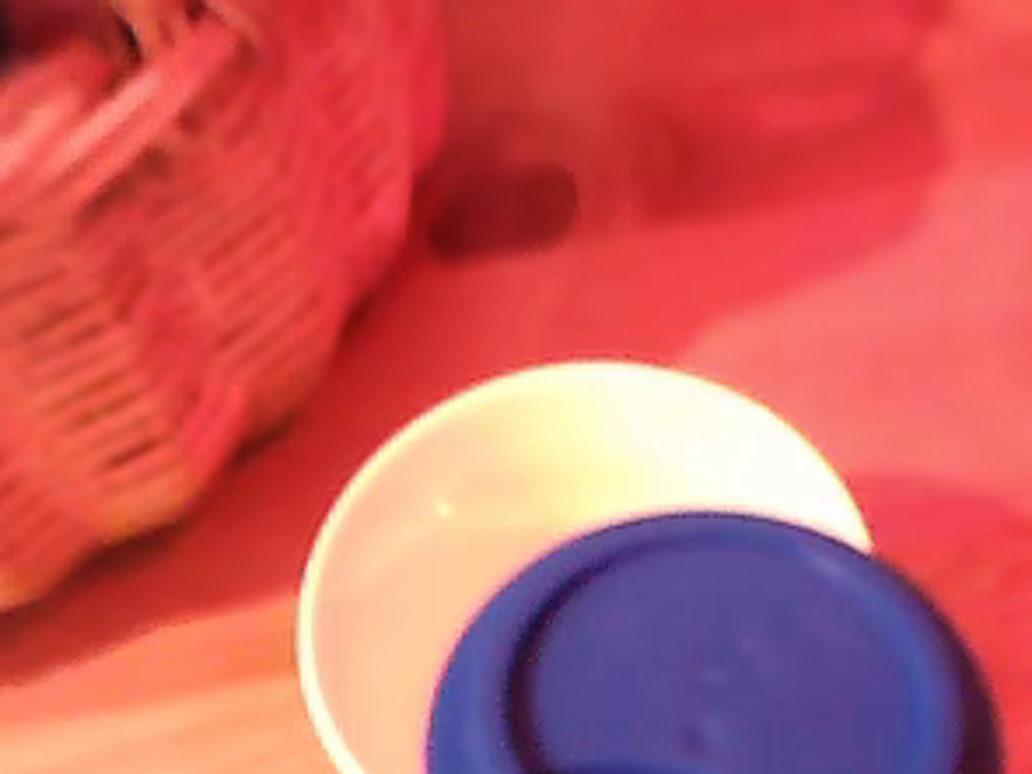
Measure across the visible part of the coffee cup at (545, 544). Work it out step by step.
Real size ≈ 8.0 cm
Edges: (305, 702), (762, 403)
Size in pixels = √((762 − 305)² + (702 − 403)²) = 546 px
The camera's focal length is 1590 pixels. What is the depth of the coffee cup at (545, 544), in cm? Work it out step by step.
Distance = focal length × real size ÷ size in pixels = 1590 × 8.0 ÷ 546 = 23.3 cm
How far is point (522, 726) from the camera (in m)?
0.093
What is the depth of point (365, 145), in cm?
28.9
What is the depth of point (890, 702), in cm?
9.4
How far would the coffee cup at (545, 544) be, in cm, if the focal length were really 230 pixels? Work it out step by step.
Distance = focal length × real size ÷ size in pixels = 230 × 8.0 ÷ 546 = 3.4 cm
